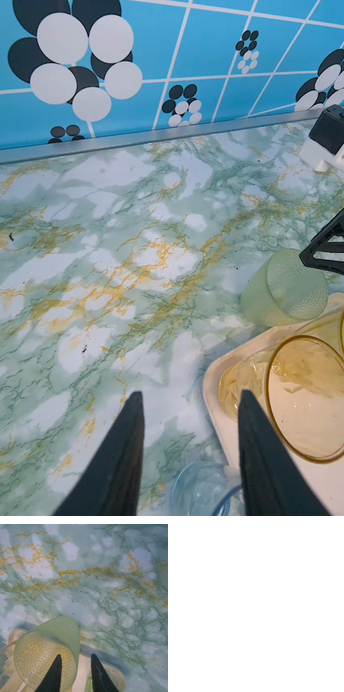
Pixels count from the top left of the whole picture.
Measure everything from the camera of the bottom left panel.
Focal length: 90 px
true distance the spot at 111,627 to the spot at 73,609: 8 cm
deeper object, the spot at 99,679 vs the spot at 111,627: The spot at 111,627
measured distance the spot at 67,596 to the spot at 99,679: 14 cm
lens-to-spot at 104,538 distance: 17 cm
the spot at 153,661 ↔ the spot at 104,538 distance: 24 cm
